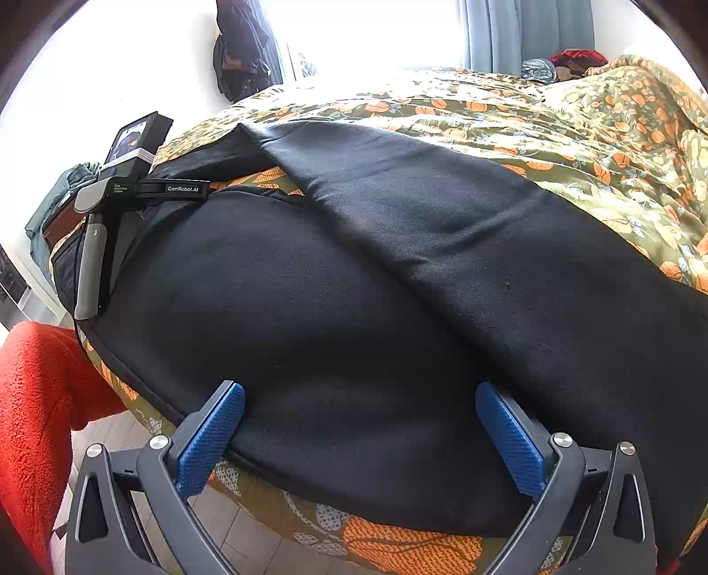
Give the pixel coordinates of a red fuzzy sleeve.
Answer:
[35, 419]

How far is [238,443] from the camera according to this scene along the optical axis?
0.088m

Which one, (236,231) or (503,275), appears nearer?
(503,275)

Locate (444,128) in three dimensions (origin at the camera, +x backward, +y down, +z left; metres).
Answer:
(-0.303, -0.241, -0.118)

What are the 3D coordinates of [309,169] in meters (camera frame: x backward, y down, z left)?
(-0.200, -0.110, 0.039)

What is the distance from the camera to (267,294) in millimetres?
119

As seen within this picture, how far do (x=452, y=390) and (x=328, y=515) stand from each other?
6.7cm

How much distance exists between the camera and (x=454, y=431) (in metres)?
0.085

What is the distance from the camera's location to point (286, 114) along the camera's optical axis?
44.2 centimetres

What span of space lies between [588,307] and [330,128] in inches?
11.42

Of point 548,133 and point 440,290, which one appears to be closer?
point 440,290

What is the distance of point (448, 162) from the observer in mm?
179

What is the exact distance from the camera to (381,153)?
20.4 centimetres

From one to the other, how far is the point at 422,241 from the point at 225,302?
97 millimetres

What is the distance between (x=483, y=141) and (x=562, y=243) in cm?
24.4

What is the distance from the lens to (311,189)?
17.6 centimetres

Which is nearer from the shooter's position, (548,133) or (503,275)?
(503,275)

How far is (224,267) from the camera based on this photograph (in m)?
0.136
